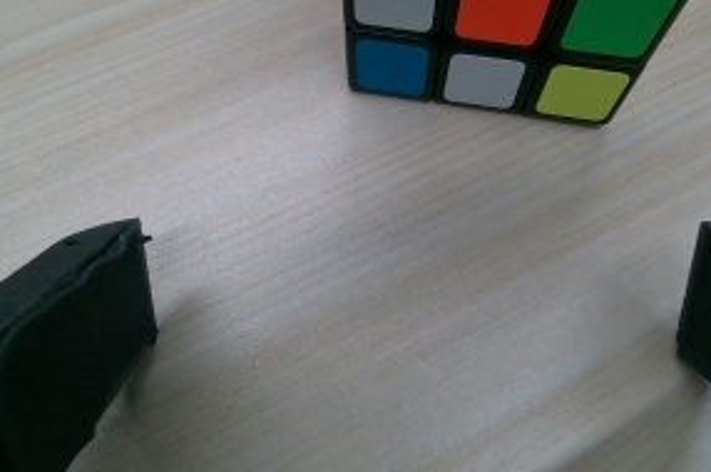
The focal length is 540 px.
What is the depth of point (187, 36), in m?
0.128
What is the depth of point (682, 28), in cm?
12.9
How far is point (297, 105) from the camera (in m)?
0.119
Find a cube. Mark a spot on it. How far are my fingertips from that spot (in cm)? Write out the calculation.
Where the fingertips would meet: pixel (413, 249), depth ≈ 11.4 cm
Cube: pixel (513, 8), depth ≈ 9.2 cm
Ahead = object depth − fingertip depth = 9.2 − 11.4 = -2.2 cm
Right of the fingertips ≈ 1.5 cm
Down from the fingertips ≈ -4.3 cm
Distance = √(ahead² + right² + down²) = √((-2.2)² + 1.5² + (-4.3)²) = 5.1 cm
